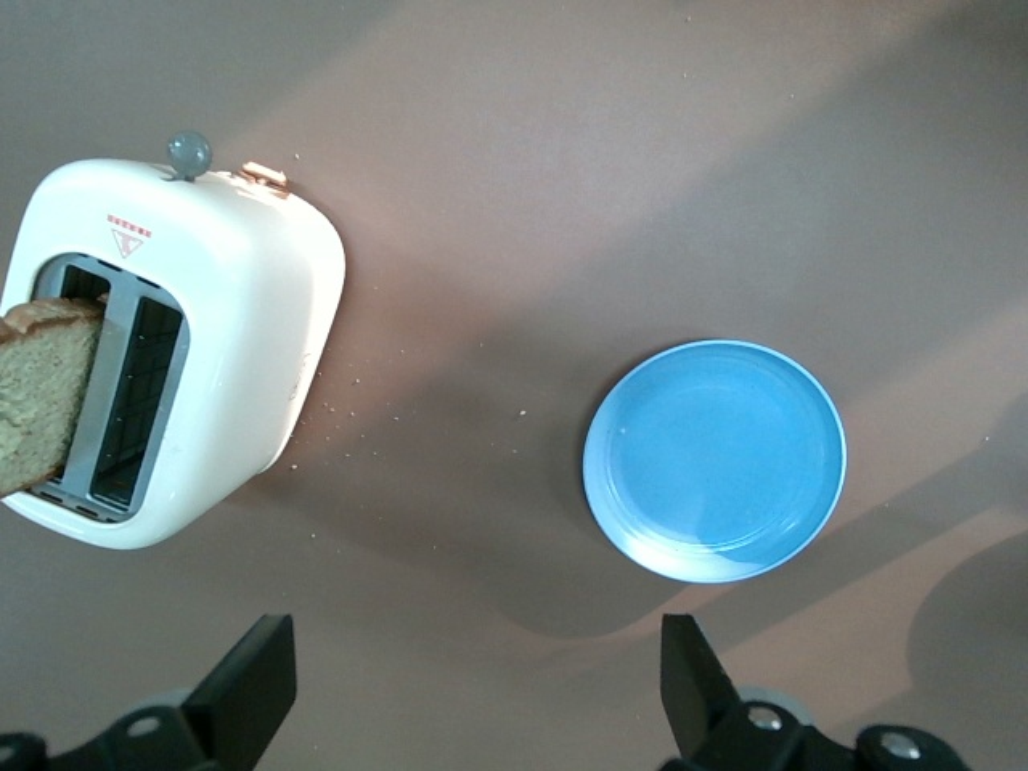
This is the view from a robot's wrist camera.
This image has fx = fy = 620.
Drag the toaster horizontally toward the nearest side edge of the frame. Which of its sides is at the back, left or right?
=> right
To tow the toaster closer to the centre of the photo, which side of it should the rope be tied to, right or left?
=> right
